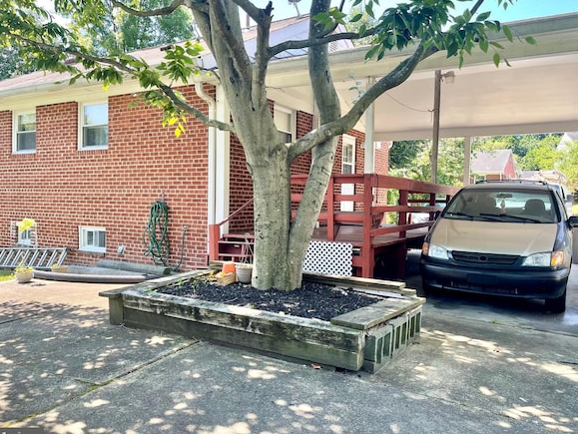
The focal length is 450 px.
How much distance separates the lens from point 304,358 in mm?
3749

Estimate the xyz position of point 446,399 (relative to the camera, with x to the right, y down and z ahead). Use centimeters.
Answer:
(110, 128, 318)

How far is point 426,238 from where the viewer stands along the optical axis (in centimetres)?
614

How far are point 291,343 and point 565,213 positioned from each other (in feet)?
15.8

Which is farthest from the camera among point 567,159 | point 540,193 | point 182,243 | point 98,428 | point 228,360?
point 567,159

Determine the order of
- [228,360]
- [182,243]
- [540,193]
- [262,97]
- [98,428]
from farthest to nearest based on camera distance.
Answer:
[182,243] > [540,193] > [262,97] > [228,360] > [98,428]

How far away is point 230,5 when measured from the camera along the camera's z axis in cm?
435

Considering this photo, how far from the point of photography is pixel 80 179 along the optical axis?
368 inches

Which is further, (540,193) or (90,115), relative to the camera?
(90,115)

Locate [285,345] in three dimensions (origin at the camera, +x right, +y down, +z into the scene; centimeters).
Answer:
(-3, 109, 382)

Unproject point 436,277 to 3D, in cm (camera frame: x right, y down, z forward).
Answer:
(189, 78, 579)

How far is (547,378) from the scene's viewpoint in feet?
11.8

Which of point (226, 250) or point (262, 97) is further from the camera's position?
point (226, 250)

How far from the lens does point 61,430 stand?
2666 millimetres

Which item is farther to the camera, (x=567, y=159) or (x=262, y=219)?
(x=567, y=159)

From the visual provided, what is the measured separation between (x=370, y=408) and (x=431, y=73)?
5845 mm

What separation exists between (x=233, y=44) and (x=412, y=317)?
3106 millimetres

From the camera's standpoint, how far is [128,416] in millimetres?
2842

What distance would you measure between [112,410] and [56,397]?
19.3 inches

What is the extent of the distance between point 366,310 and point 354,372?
24.2 inches

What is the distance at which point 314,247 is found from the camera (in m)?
6.54

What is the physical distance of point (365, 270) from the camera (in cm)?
608

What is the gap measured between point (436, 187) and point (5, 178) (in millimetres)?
9785
